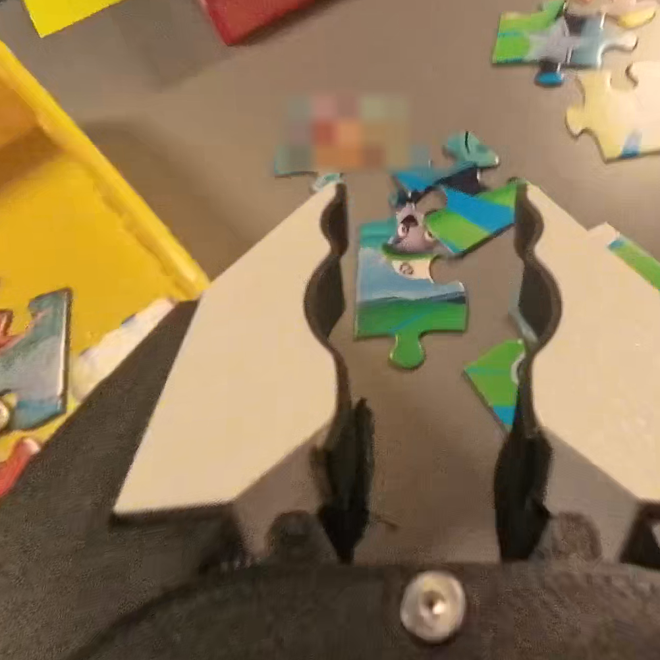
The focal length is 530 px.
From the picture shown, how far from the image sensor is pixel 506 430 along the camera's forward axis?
0.612ft

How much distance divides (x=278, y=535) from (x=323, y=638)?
0.047 feet

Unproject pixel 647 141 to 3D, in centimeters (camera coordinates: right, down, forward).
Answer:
(14.6, -8.6, 20.9)

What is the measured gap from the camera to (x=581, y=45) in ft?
0.791

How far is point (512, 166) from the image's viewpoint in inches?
8.99

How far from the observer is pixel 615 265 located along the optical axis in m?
0.093

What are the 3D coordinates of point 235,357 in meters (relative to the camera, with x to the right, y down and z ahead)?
(-0.013, 0.003, 0.088)

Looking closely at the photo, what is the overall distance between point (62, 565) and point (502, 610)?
0.153ft

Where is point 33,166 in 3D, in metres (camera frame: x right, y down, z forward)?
(-0.154, -0.092, 0.315)

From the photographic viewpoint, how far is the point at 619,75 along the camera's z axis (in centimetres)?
22.9

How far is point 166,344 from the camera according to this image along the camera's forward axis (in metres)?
0.093

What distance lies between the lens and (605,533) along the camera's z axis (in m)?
0.065

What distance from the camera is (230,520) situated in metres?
0.070

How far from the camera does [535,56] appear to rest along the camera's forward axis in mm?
247
